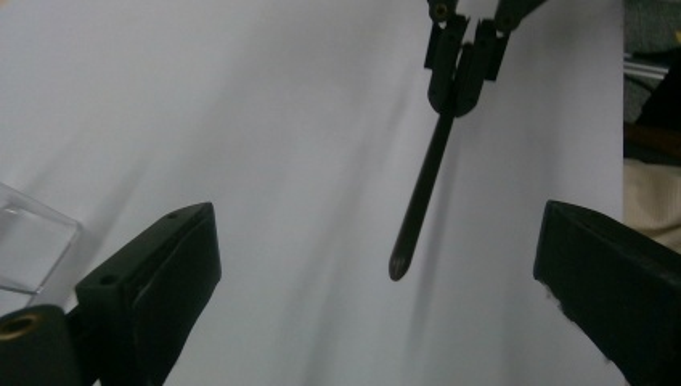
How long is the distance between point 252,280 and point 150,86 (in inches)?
6.67

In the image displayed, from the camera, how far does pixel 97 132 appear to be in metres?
0.238

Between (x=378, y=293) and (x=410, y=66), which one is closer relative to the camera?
(x=378, y=293)

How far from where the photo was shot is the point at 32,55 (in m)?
0.272

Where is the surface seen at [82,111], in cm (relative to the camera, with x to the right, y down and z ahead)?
(-18.4, -5.8, 24.6)

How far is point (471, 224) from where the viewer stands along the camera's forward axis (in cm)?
20.2

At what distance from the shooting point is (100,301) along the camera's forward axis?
5.7 centimetres

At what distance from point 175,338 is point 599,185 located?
239mm

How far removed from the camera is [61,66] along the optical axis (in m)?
0.266

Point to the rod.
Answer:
[421,193]

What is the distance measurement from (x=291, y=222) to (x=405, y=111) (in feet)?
0.356

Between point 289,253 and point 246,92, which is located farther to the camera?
point 246,92

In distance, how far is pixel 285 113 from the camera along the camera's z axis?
241 mm

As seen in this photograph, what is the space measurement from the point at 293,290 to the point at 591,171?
0.639 feet

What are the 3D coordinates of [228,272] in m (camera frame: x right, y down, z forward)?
(-0.063, 0.044, 0.193)

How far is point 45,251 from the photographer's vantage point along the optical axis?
0.643 feet

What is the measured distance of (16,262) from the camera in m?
0.194

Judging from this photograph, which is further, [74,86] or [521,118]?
[74,86]
